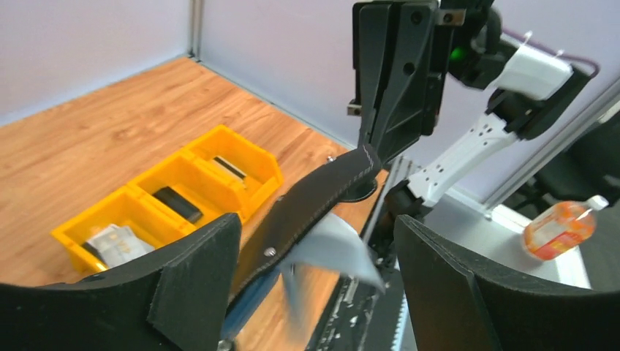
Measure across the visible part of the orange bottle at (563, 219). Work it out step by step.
Actual span: about 10.3 cm
Edge pixels: (555, 205), (577, 244)
Apparent span = sqrt((577 - 555)^2 + (244 - 205)^2) = 45 px
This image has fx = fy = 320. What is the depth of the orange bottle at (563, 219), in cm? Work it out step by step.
Distance from the camera = focal length * actual span / apparent span = 320 * 10.3 / 45 = 73.2 cm
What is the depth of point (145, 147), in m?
0.68
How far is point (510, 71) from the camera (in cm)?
38.7
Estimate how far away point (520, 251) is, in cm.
83.3
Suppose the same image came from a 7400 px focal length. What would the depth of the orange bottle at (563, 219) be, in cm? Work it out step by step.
Distance from the camera = focal length * actual span / apparent span = 7400 * 10.3 / 45 = 1693.8 cm
